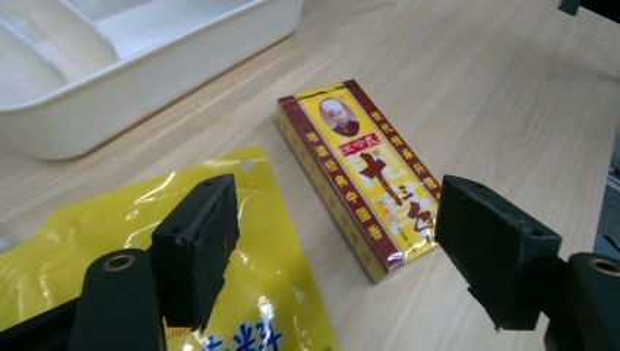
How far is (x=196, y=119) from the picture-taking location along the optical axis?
0.207 metres

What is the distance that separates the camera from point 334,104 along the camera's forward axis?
0.201 m

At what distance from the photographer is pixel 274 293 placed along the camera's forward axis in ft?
0.458

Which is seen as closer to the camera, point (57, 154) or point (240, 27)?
point (57, 154)

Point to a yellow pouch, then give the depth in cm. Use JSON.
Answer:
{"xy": [256, 291], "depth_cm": 13.9}

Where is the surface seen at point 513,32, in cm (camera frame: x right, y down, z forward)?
(22.3, -15.4, 34.0)

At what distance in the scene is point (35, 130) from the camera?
0.145 metres

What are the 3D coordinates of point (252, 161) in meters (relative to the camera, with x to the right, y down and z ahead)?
(-0.029, -0.007, 0.163)

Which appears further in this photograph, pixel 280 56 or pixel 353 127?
pixel 280 56

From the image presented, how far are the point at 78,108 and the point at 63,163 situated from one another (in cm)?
4.7

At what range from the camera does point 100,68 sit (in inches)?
8.23

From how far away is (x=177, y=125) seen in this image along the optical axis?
0.660 feet

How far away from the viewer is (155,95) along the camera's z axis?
18.2 centimetres

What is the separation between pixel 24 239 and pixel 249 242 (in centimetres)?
10.8

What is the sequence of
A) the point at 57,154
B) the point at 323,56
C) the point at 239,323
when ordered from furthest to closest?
the point at 323,56, the point at 57,154, the point at 239,323

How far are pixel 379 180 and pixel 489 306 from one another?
101 mm

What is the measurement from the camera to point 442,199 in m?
0.098

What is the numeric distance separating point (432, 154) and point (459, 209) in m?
0.143
